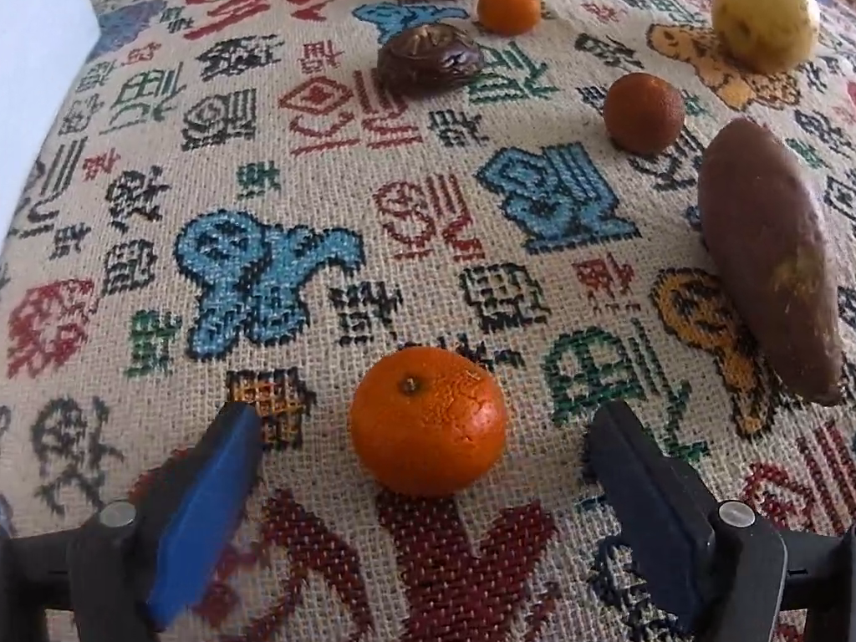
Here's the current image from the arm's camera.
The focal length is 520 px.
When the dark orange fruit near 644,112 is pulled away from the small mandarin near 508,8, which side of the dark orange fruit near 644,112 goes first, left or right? Right
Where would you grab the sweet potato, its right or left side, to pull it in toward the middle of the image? Left
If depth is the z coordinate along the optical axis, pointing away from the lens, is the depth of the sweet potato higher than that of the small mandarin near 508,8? No
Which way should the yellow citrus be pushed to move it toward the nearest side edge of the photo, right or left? Right
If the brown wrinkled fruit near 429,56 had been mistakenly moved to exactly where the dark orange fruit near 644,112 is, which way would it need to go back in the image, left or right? Left
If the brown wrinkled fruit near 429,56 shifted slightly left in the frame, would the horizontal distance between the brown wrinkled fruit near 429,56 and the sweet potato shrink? No
